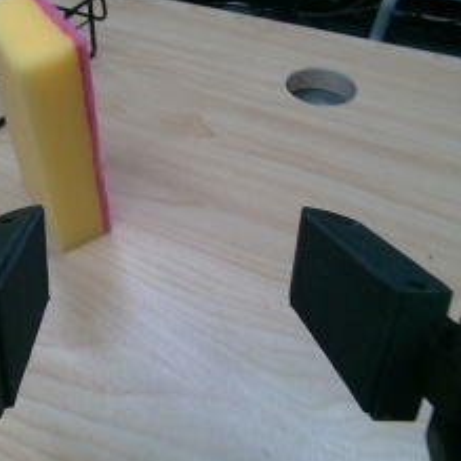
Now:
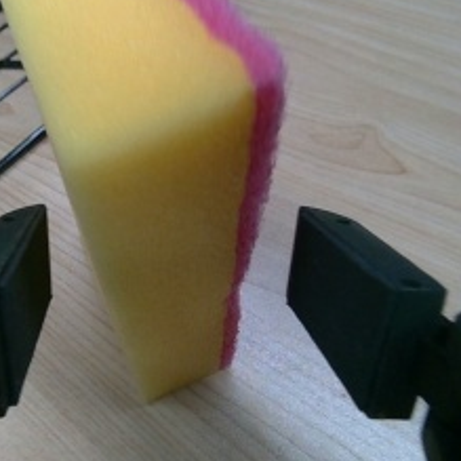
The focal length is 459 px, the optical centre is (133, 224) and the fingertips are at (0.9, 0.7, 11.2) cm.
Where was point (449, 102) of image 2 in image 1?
[241, 100]
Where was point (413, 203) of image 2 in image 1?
[216, 150]
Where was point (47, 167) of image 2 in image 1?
[0, 147]
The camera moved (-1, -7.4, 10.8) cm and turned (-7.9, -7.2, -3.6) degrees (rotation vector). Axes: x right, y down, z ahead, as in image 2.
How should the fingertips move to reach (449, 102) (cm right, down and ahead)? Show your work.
Same point in image 1: (241, 100)
Lens distortion: small
Without the rotation = (241, 100) rotated by (7.9, 7.2, 3.6) degrees = (322, 32)
Disparity in x = 322 - 449 = -127 px
Pixels from centre = 322 - 133 = 189 px
Depth = (focal length · move right - pixels from centre · move ahead) / disparity = (459 · (-1) - 189 · 10.8) / (-127) = (-459 - 2041.2) / (-127) = -2500.2 / (-127) = 19.7 cm
Right of the camera ≈ 13.7 cm
Down from the camera ≈ -5.3 cm
Offset = (right, down, depth) - fingertips = (13.7, -5.3, 19.7) - (0.9, 0.7, 11.2) = (12.8, -6.0, 8.5) cm
Between the fingers? no
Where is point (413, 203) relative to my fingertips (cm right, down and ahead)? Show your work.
Same point in image 1: (216, 150)
Lens distortion: small
Without the rotation = (216, 150) rotated by (7.9, 7.2, 3.6) degrees = (288, 87)
Disparity in x = 288 - 413 = -125 px
Pixels from centre = 288 - 133 = 155 px
Depth = (focal length · move right - pixels from centre · move ahead) / disparity = (459 · (-1) - 155 · 10.8) / (-125) = (-459 - 1674) / (-125) = -2133 / (-125) = 17.1 cm
Right of the camera = (x - centre x) · depth / focal length = (413 - 133) · 17.1 / 459 = 10.4 cm
Down from the camera = (y - centre y) · depth / focal length = (203 - 224) · 17.1 / 459 = -0.8 cm
Offset = (right, down, depth) - fingertips = (10.4, -0.8, 17.1) - (0.9, 0.7, 11.2) = (9.5, -1.5, 5.9) cm
Between the fingers? no
